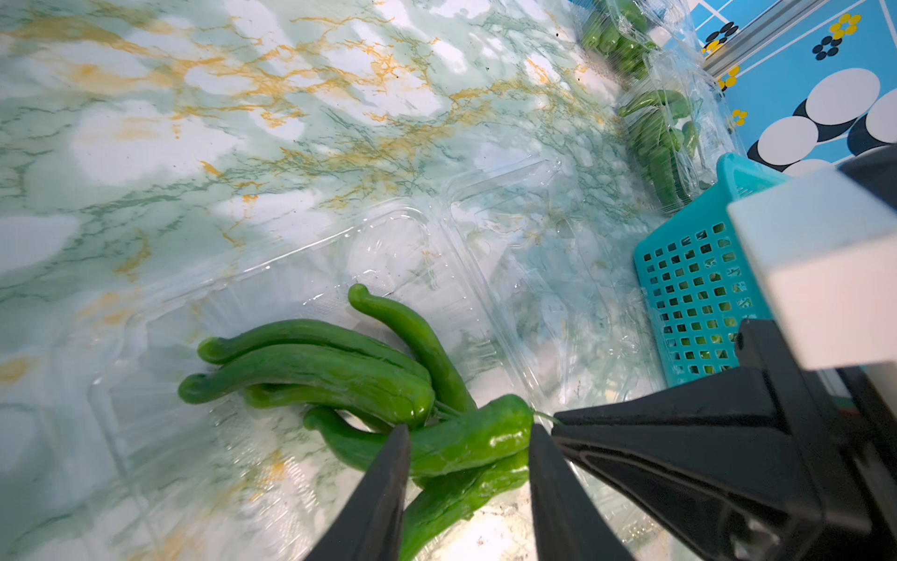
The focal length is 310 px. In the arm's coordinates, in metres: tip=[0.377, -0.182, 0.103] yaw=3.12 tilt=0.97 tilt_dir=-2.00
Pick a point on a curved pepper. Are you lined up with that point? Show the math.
Curved pepper: at (403, 320)
Going straight down, the gripper lands at: (380, 424)
Offset right in the image ≈ 0.003 m
Offset up in the image ≈ 0.049 m
Image right, in the arm's axes = (cos(yaw), sin(yaw)) = (cos(3.12), sin(3.12)) = (-1.000, 0.022)
Image up, in the arm's axes = (-sin(yaw), cos(yaw)) = (-0.022, -1.000)
Move = offset right × image right + offset up × image up = 0.003 × (-1.000, 0.022) + 0.049 × (-0.022, -1.000) = (-0.004, -0.049) m
Target = tip + move = (0.377, -0.182) + (-0.004, -0.049) = (0.373, -0.231) m
Distance to move = √((-0.004)² + (-0.049)²) = 0.049 m
Lined up (within 0.02 m)? 0.049 ≥ 0.02, so no
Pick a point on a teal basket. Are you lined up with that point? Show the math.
Teal basket: at (696, 277)
Going straight down, the gripper lands at: (380, 424)
Offset right in the image ≈ 0.236 m
Offset up in the image ≈ 0.098 m
Image right, in the arm's axes = (cos(yaw), sin(yaw)) = (cos(3.12), sin(3.12)) = (-1.000, 0.022)
Image up, in the arm's axes = (-sin(yaw), cos(yaw)) = (-0.022, -1.000)
Move = offset right × image right + offset up × image up = 0.236 × (-1.000, 0.022) + 0.098 × (-0.022, -1.000) = (-0.238, -0.093) m
Target = tip + move = (0.377, -0.182) + (-0.238, -0.093) = (0.139, -0.275) m
Distance to move = √((-0.238)² + (-0.093)²) = 0.256 m
Lined up (within 0.02 m)? 0.256 ≥ 0.02, so no
